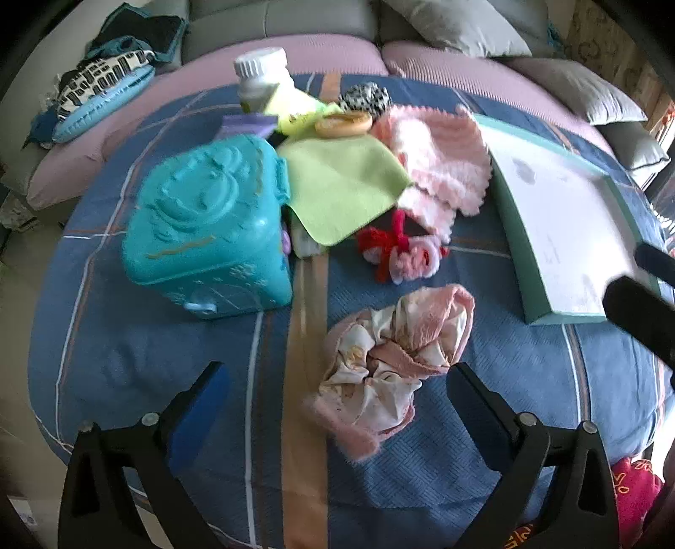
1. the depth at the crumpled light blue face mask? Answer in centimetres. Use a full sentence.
I can't find the crumpled light blue face mask in this picture.
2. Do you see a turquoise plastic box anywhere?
Yes.
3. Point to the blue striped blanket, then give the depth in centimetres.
169,359, 14 cm
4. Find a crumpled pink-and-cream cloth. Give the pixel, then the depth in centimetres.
392,363, 12 cm
